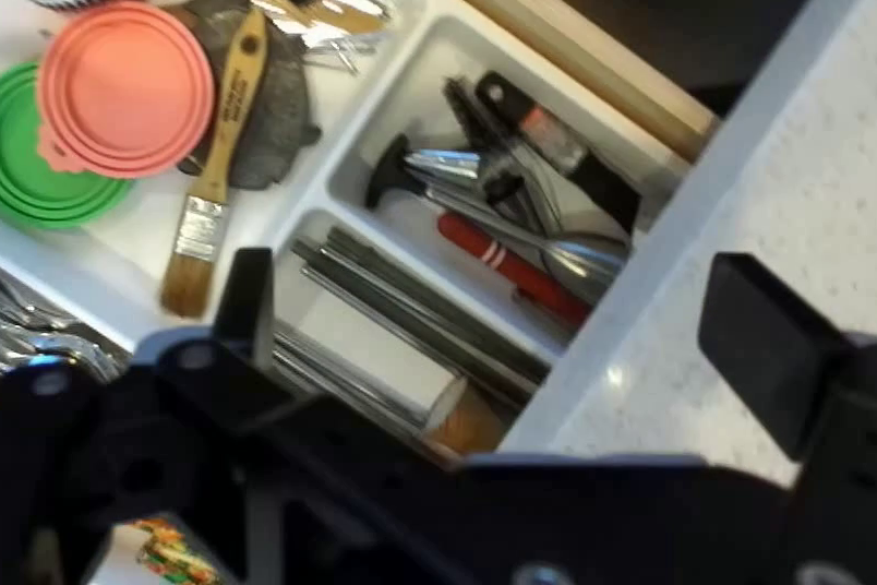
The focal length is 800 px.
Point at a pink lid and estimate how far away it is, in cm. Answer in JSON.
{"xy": [128, 73], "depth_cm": 42.4}
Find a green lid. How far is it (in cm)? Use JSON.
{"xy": [45, 199], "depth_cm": 43.5}
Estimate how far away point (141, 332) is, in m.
0.42
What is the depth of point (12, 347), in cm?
43.4
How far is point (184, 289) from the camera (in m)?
0.44
